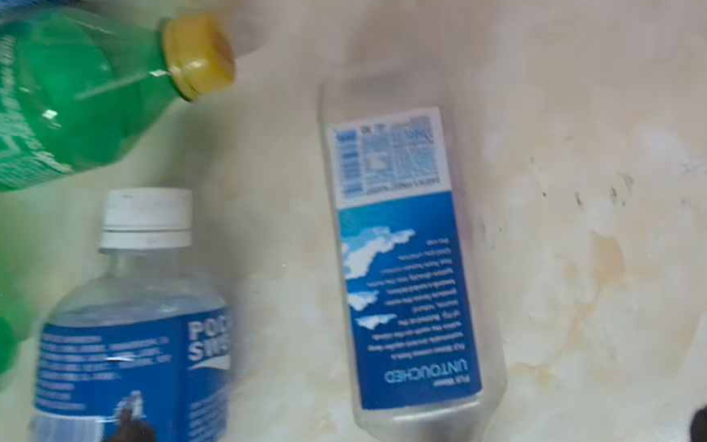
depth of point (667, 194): 8.6 inches
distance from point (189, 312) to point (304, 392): 2.6 inches
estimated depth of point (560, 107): 8.9 inches
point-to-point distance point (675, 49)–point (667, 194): 2.4 inches
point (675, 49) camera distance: 8.5 inches
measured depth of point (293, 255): 9.7 inches
